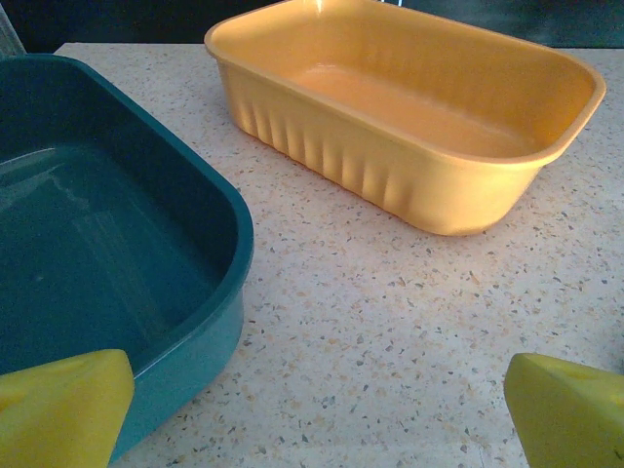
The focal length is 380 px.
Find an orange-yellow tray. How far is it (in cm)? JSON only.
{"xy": [390, 175], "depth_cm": 20.6}
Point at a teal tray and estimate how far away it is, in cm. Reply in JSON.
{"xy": [195, 322], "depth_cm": 11.3}
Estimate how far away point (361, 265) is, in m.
0.210
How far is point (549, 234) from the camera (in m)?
0.227
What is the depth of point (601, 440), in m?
0.063
